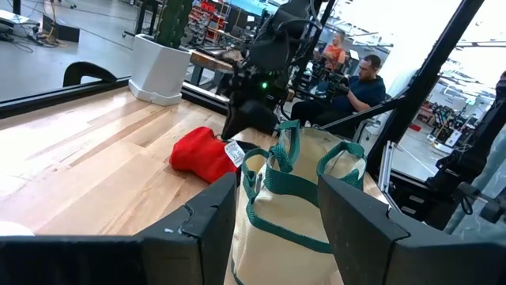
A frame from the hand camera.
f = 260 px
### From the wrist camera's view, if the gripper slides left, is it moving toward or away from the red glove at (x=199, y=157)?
Toward.

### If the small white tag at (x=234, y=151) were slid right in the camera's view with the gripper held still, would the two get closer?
Yes.

